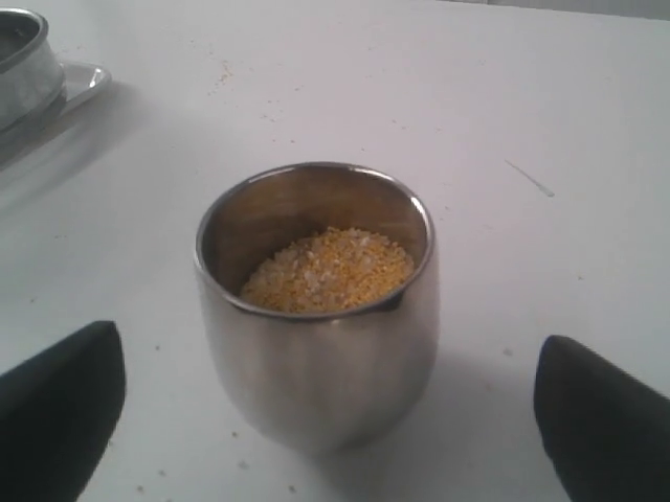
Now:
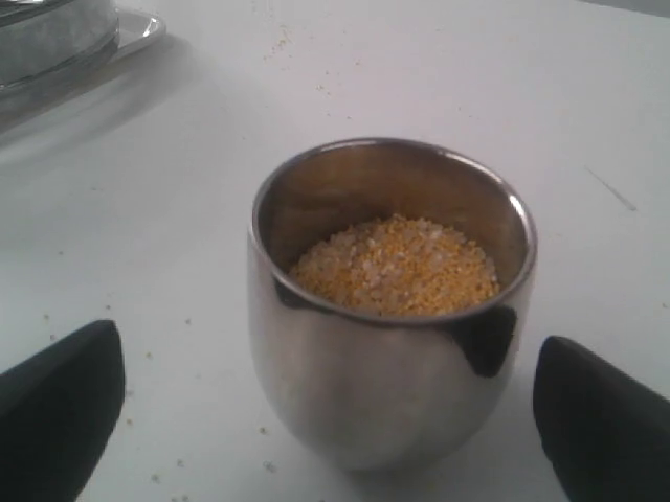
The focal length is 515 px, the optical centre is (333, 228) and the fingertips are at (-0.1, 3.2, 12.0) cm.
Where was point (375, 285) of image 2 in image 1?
[316, 291]
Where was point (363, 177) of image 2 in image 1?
[291, 199]
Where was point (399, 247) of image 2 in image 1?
[334, 255]
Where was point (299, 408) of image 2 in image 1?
[261, 407]
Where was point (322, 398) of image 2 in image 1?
[278, 394]
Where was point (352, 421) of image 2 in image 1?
[306, 409]
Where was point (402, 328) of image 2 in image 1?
[329, 321]
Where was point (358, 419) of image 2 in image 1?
[311, 406]
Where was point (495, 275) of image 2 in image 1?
[414, 268]
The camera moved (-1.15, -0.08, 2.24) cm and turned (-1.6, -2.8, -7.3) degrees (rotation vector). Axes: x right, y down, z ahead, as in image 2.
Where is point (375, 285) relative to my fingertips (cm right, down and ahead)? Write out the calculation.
Match in image 1: (316, 291)
Lens distortion: small
Without the rotation = (316, 291) rotated by (1.6, 2.8, 7.3) degrees = (334, 275)
Parallax in x = 334 - 375 = -41 px
Pixels from centre = 334 - 333 = 1 px
Depth = (focal length × move right - pixels from centre × move ahead) / parallax = (515 × (-1.15) - 1 × 2.24) / (-41) = (-592.25 - 2.24) / (-41) = -594.49 / (-41) = 14.5 cm
Right of the camera = (x - centre x) × depth / focal length = (375 - 333) × 14.5 / 515 = 1.2 cm
Down from the camera = (y - centre y) × depth / focal length = (285 - 228) × 14.5 / 515 = 1.6 cm
Offset = (right, down, depth) - fingertips = (1.2, 1.6, 14.5) - (-0.1, 3.2, 12.0) = (1.3, -1.6, 2.5) cm
Would closing now pinch that exact spot? no
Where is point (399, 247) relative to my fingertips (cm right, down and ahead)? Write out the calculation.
Match in image 1: (334, 255)
Lens distortion: small
Without the rotation = (334, 255) rotated by (1.6, 2.8, 7.3) degrees = (357, 242)
Parallax in x = 357 - 399 = -42 px
Pixels from centre = 357 - 333 = 24 px
Depth = (focal length × move right - pixels from centre × move ahead) / parallax = (515 × (-1.15) - 24 × 2.24) / (-42) = (-592.25 - 53.76) / (-42) = -646.01 / (-42) = 15.4 cm
Right of the camera = (x - centre x) × depth / focal length = (399 - 333) × 15.4 / 515 = 2.0 cm
Down from the camera = (y - centre y) × depth / focal length = (247 - 228) × 15.4 / 515 = 0.6 cm
Offset = (right, down, depth) - fingertips = (2.0, 0.6, 15.4) - (-0.1, 3.2, 12.0) = (2.1, -2.6, 3.4) cm
Would closing now pinch that exact spot? no
